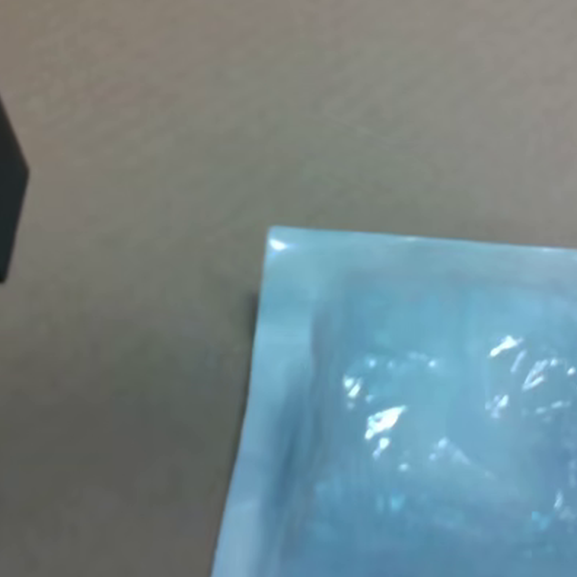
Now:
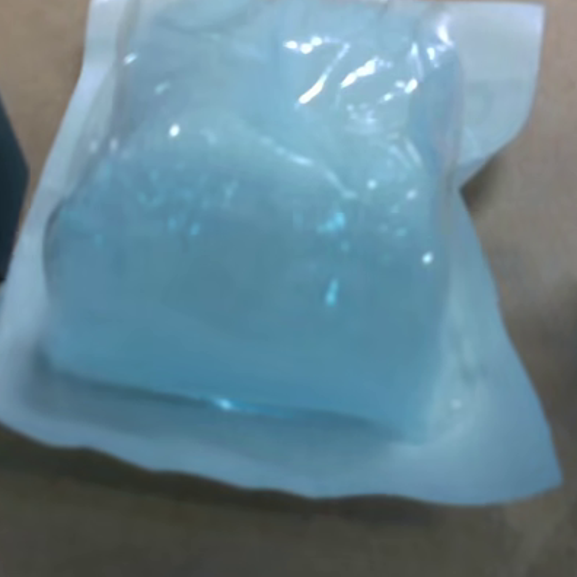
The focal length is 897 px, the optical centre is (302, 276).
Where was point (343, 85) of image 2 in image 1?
[524, 388]
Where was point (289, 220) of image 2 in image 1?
[501, 536]
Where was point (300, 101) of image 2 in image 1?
[494, 414]
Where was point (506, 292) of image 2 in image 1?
out of view
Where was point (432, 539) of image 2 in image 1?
out of view
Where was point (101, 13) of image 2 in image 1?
[271, 275]
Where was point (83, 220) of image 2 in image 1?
[318, 533]
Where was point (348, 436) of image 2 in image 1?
out of view
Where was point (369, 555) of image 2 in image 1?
out of view
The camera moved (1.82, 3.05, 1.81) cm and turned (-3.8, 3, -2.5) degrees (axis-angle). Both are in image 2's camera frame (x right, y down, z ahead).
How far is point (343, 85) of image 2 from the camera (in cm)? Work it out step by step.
In image 1: (524, 388)
Lens distortion: small
Corrected for the turn = (524, 388) rotated by (3.8, -3, 2.5) degrees = (470, 335)
Disparity in y = 335 - 85 = 250 px
Pixels from centre = 335 - 276 = 59 px
Depth = (focal length * move down - pixels from centre * move ahead) / disparity = (897 * 3.05 - 59 * 1.81) / 250 = (2735.85 - 106.79) / 250 = 2629.06 / 250 = 10.5 cm
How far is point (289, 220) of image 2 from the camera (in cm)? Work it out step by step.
In image 1: (501, 536)
Lens distortion: small
Corrected for the turn = (501, 536) rotated by (3.8, -3, 2.5) degrees = (439, 478)
Disparity in y = 478 - 220 = 258 px
Pixels from centre = 478 - 276 = 202 px
Depth = (focal length * move down - pixels from centre * move ahead) / disparity = (897 * 3.05 - 202 * 1.81) / 258 = (2735.85 - 365.62) / 258 = 2370.23 / 258 = 9.2 cm
